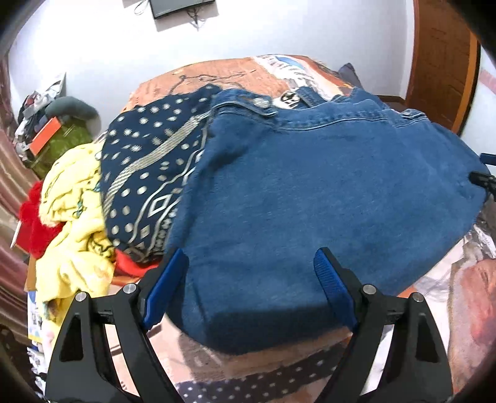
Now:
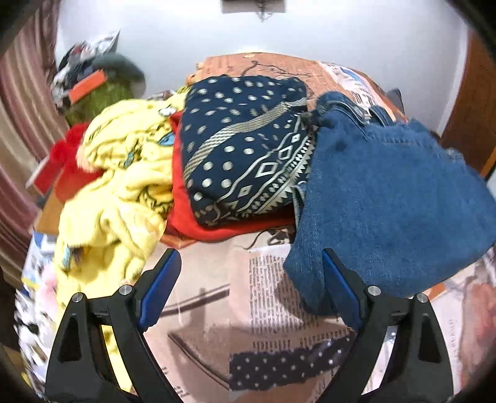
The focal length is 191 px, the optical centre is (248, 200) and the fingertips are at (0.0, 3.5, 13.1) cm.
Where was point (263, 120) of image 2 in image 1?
[169, 146]
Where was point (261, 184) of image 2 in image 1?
[155, 223]
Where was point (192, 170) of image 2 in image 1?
[105, 219]
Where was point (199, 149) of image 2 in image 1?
[106, 198]
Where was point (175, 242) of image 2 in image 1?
[124, 282]
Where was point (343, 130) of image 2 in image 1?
[232, 135]
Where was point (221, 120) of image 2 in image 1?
[121, 162]
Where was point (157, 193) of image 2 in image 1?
[102, 239]
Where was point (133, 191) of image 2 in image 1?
[81, 242]
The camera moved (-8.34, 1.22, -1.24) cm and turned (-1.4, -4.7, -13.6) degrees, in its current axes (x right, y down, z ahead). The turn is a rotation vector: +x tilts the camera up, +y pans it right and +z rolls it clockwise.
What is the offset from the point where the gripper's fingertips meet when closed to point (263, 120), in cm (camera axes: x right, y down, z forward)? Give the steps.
In image 1: (169, 146)
Lens distortion: too large to triangulate
Depth ~ 23.8 cm
Right of the camera ~ 2.1 cm
Down from the camera ~ -10.6 cm
Offset = (right, down, depth) - fingertips = (2.1, -10.6, 23.8) - (0.0, 3.5, 13.1) = (2.1, -14.1, 10.7) cm
Is that point where the fingertips would close? no
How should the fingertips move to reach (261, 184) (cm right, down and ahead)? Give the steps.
In image 1: (155, 223)
Lens distortion: too large to triangulate
Depth ~ 17.3 cm
Right of the camera = (x - centre x) * depth / focal length = (261 - 248) * 17.3 / 191 = 1.2 cm
Down from the camera = (y - centre y) * depth / focal length = (184 - 200) * 17.3 / 191 = -1.4 cm
Offset = (right, down, depth) - fingertips = (1.2, -1.4, 17.3) - (0.0, 3.5, 13.1) = (1.2, -4.9, 4.2) cm
Is that point where the fingertips would close? no
